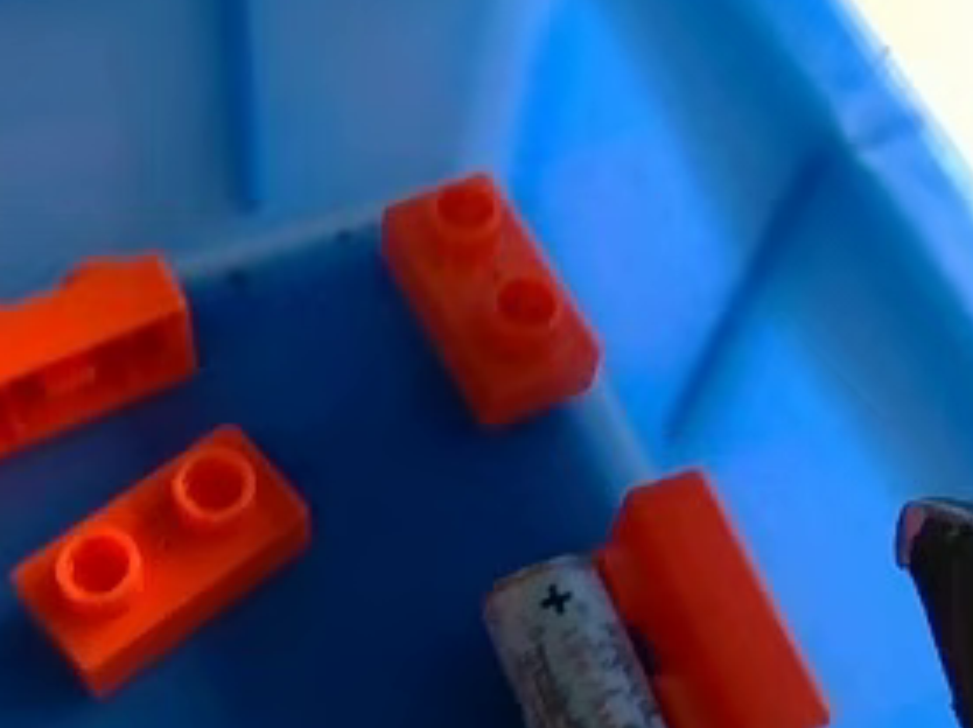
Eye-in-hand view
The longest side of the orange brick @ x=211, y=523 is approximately 0.03 meters.
